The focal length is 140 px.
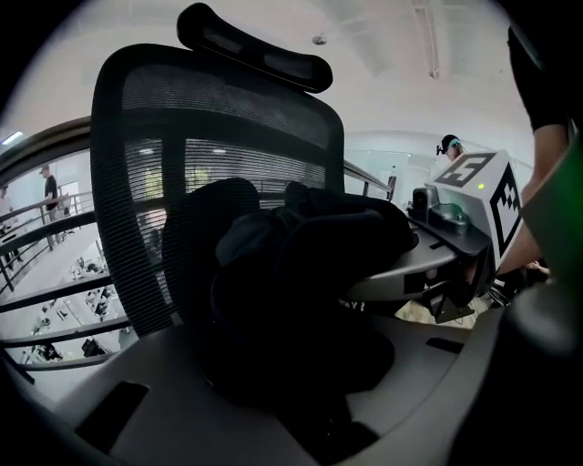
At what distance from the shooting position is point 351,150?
4.25 m

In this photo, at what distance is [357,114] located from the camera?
2.44 m

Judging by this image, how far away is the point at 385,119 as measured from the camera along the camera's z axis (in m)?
2.06

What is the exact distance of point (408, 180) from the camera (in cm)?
334.0

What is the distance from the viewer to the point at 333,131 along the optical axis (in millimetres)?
333

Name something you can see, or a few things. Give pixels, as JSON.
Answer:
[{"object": "black bag", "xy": [301, 291]}]

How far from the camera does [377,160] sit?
3.76 meters

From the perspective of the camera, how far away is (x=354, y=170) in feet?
2.75
